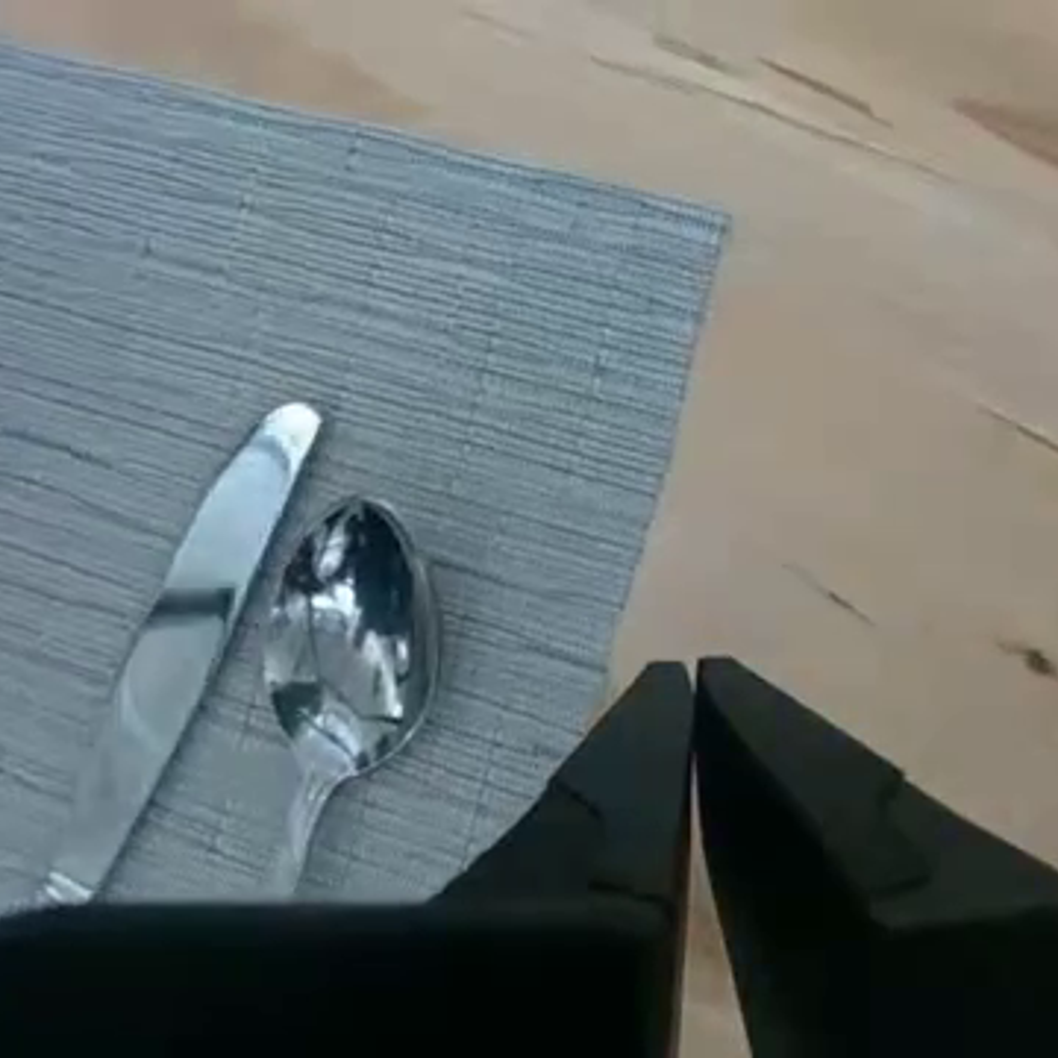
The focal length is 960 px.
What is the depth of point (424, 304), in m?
0.215
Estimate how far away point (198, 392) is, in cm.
21.9
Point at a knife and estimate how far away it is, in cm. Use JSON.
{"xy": [177, 648], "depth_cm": 21.5}
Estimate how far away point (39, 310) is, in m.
0.227
